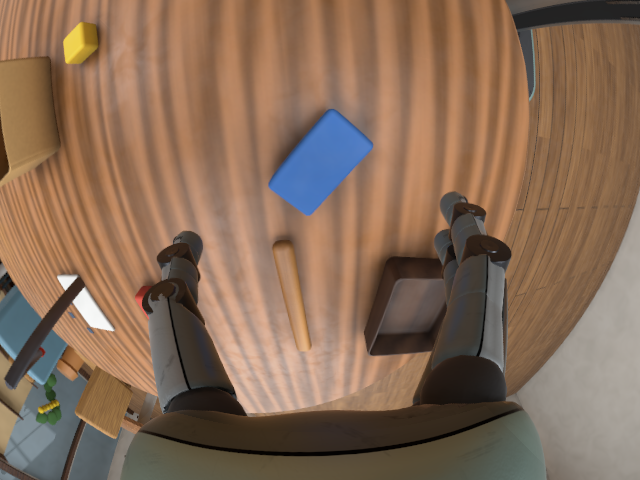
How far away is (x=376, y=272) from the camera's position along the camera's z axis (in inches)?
11.73

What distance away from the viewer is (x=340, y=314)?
1.100ft

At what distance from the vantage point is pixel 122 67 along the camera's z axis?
155 mm

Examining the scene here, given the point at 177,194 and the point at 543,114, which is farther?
the point at 543,114

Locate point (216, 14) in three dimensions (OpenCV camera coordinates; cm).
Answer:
(-9.6, -21.0, 14.4)

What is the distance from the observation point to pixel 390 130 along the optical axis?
0.21m

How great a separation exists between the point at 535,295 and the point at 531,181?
3.822 ft

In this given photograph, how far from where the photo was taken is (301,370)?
417 mm

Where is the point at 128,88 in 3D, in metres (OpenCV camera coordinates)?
(-0.205, -0.162, 0.169)

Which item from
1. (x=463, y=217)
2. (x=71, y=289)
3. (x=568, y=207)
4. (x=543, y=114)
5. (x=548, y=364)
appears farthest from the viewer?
(x=548, y=364)

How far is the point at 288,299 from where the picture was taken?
0.29 m

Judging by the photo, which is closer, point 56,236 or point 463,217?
point 463,217

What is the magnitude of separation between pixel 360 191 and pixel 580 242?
241.1cm

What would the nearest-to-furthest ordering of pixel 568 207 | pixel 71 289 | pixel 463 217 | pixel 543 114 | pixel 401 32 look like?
pixel 463 217 → pixel 401 32 → pixel 71 289 → pixel 543 114 → pixel 568 207

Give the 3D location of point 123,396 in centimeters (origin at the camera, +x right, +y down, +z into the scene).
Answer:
(-153.4, 122.1, 119.0)

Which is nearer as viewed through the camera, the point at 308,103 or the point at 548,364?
the point at 308,103

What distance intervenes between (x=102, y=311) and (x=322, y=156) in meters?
0.51

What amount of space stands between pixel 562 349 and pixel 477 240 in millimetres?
4662

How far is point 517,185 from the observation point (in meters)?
0.24

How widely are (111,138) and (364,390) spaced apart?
252.9cm

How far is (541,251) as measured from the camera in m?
1.26

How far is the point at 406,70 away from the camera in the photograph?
18.0 cm

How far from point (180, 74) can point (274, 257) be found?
219 millimetres
